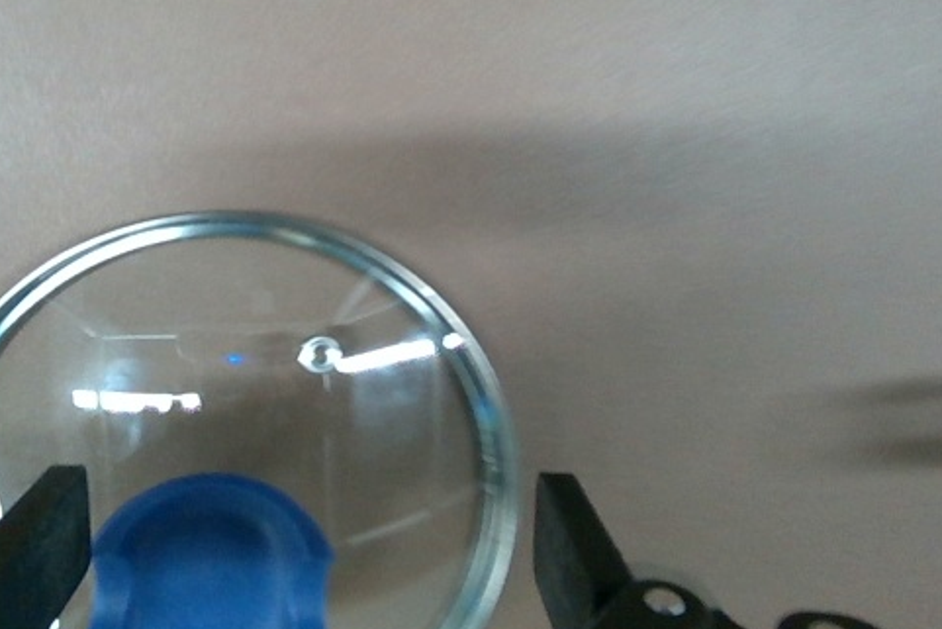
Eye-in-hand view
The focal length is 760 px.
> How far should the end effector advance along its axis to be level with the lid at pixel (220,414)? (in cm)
around 5.8 cm
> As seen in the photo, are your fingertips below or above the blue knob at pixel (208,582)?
above
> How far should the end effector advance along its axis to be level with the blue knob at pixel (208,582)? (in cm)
around 0.7 cm
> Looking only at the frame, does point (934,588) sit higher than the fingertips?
no
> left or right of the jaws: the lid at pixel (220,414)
left
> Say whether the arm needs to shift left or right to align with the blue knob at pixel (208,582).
left
